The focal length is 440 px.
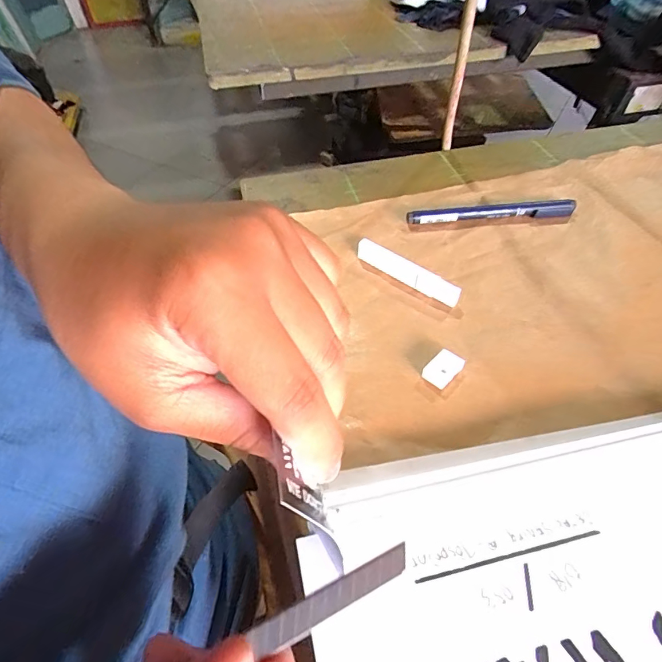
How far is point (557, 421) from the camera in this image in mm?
246

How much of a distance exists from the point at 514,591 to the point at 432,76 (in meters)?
0.73

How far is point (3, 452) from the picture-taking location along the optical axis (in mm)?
142

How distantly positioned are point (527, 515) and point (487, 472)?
24mm

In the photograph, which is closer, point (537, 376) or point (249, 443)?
point (249, 443)

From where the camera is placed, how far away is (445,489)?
208 mm

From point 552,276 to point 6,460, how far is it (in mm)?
337

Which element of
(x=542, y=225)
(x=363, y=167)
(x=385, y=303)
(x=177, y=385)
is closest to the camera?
(x=177, y=385)

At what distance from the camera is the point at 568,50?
0.70m

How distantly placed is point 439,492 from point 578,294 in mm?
194

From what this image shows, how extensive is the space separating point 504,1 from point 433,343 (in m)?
0.74

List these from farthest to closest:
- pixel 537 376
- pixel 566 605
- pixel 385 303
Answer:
pixel 385 303
pixel 537 376
pixel 566 605

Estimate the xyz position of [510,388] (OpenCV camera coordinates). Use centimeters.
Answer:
(10.7, 3.4, 26.3)

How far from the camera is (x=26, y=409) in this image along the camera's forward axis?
152 millimetres

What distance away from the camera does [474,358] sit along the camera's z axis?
0.28 m

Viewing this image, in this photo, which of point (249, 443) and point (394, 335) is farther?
point (394, 335)

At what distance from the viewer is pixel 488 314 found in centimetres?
30.2

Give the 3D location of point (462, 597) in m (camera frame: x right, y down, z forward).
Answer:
(0.054, 0.109, 0.180)

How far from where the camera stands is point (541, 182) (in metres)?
0.41

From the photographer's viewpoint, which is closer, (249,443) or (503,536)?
(249,443)

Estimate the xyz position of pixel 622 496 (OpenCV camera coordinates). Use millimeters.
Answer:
(137, 78, 207)

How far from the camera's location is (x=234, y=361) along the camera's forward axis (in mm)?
106

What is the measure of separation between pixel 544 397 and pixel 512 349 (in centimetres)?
3.9
